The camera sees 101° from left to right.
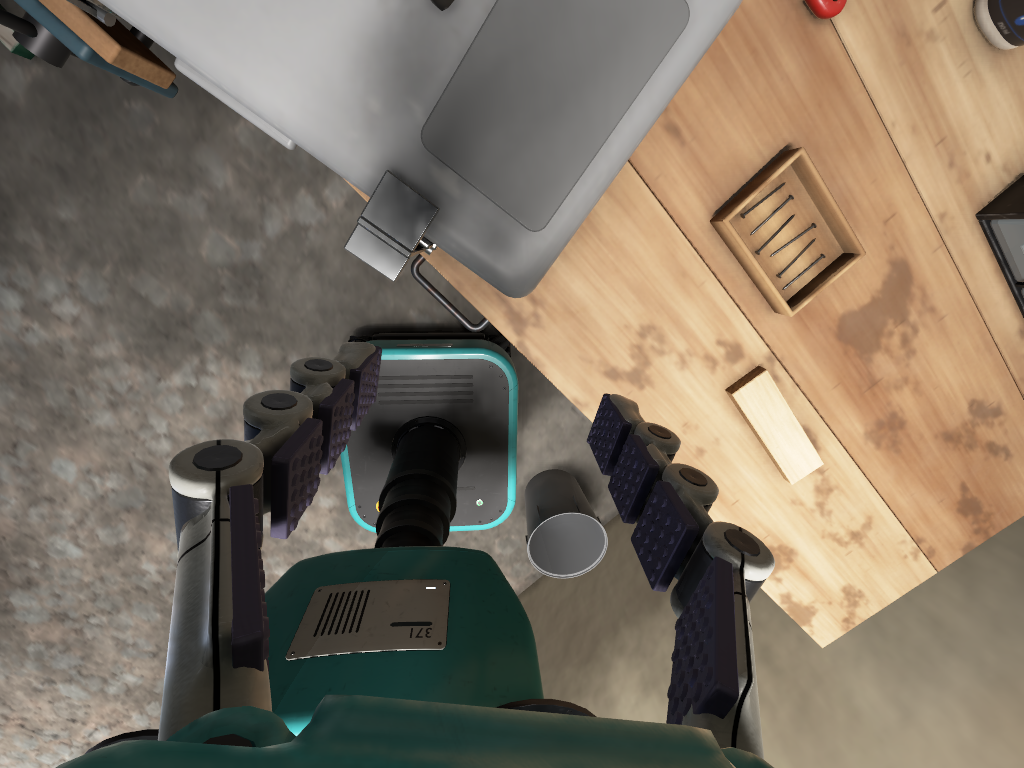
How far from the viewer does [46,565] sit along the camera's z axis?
4.657 ft

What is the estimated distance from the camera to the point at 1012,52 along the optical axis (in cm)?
38.7

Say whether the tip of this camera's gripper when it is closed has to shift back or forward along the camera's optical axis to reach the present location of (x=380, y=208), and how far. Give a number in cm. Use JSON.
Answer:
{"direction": "forward", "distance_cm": 7.1}

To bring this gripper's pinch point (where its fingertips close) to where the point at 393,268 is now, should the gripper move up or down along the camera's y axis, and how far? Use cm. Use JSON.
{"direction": "up", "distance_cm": 7.5}

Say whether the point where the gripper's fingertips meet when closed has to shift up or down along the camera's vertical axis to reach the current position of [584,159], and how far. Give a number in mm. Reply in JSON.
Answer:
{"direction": "up", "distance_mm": 129}

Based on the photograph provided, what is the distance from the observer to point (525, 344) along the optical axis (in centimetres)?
44.3

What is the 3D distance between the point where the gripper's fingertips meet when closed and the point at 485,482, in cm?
105.8

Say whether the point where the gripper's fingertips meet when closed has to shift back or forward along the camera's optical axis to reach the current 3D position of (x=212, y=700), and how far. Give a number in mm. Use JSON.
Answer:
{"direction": "back", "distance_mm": 97}

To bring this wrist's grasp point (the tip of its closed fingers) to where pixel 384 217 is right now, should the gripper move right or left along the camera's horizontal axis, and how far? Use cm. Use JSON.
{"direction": "left", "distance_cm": 6.0}

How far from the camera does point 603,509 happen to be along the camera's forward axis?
1.532 metres

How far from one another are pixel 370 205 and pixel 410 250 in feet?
0.096

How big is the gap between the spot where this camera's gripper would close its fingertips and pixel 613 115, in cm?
17.4

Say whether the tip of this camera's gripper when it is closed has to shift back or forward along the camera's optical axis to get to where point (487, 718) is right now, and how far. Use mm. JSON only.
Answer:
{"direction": "back", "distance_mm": 106}

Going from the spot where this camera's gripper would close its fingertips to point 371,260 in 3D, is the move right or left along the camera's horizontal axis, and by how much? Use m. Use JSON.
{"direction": "left", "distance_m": 0.070}

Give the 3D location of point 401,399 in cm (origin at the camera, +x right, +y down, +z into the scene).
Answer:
(-28.1, 3.9, 106.7)

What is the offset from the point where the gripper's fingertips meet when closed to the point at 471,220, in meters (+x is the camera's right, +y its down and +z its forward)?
(-0.015, -0.100, 0.081)

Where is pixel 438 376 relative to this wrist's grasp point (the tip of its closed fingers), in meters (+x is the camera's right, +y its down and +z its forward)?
(-0.177, -0.029, 0.904)

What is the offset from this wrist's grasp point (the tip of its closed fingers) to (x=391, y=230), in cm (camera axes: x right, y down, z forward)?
(-5.7, -9.2, 7.5)

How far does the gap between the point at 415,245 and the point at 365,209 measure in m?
0.030

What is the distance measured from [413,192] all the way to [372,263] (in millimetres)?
44
